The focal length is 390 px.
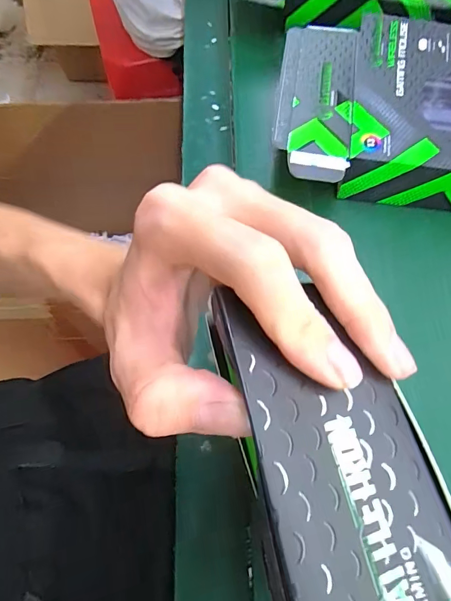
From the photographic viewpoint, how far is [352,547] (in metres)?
0.10

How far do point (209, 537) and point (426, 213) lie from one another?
12.97 inches

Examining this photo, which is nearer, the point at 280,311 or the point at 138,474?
the point at 280,311

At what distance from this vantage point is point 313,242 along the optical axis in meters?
0.12

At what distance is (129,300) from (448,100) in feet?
1.11

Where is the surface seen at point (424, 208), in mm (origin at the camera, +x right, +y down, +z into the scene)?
(189, -86, 354)

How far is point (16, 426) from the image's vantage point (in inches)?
15.75

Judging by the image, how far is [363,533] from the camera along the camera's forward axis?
0.10 metres

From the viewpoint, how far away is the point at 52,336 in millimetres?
701

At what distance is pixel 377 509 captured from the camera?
102mm

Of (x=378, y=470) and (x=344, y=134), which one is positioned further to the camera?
(x=344, y=134)

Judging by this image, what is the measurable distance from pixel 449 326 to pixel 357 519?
0.927 ft

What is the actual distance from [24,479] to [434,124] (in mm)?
481

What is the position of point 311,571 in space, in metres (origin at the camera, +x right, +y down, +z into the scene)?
(0.021, 0.065, 0.089)

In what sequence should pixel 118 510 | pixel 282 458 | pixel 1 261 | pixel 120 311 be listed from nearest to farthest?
pixel 282 458 < pixel 120 311 < pixel 1 261 < pixel 118 510

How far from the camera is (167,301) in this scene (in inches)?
5.65

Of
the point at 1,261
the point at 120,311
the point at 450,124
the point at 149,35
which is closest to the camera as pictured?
the point at 120,311

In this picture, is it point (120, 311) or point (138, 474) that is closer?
point (120, 311)

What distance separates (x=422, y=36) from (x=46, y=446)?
1.713 ft

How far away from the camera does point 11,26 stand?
1656mm

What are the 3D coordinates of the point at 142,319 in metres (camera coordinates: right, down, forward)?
(-0.029, 0.007, 0.146)

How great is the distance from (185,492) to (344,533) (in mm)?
216

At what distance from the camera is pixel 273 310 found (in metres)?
0.11
